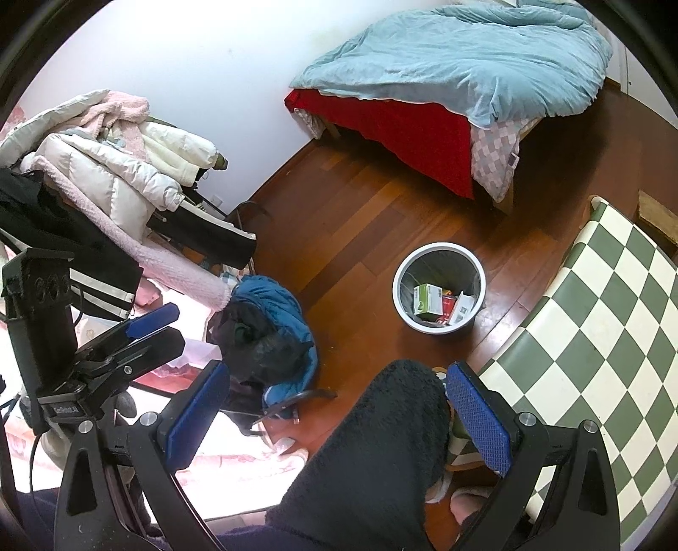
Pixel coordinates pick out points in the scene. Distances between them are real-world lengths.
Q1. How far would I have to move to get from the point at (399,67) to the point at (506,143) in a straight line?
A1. 0.445 m

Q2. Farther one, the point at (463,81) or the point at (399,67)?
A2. the point at (399,67)

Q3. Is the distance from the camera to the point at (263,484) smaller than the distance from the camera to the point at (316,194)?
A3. yep

